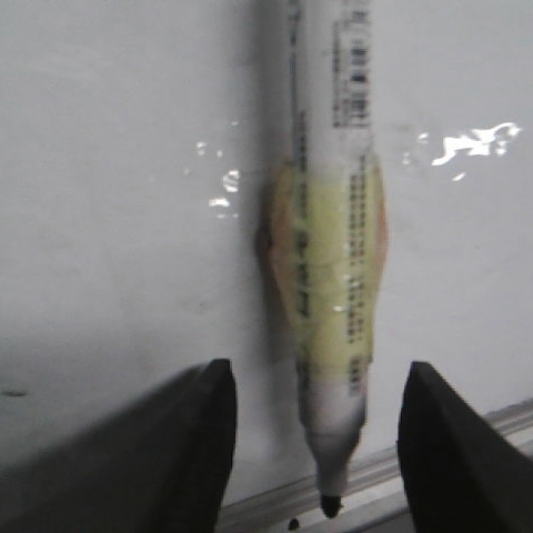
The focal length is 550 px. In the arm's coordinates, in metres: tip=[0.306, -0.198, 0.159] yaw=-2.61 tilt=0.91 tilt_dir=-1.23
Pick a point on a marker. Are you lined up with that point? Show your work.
Marker: at (329, 289)
Where the gripper would land if lowered straight down: (303, 417)
Gap right in the picture ≈ 0.000 m
Gap up in the picture ≈ 0.023 m
Picture right, in the arm's axes = (cos(yaw), sin(yaw)) = (cos(-2.61), sin(-2.61)) = (-0.862, -0.507)
Picture up, in the arm's axes = (-sin(yaw), cos(yaw)) = (0.507, -0.862)
Move = gap right · picture right + gap up · picture up = 0.000 · (-0.862, -0.507) + 0.023 · (0.507, -0.862) = (0.012, -0.020) m
New position = tip + move = (0.306, -0.198) + (0.012, -0.020) = (0.318, -0.218) m
Distance to move = √(0.012² + (-0.020)²) = 0.023 m
Lined up (within 0.02 m)? 0.023 ≥ 0.02, so no
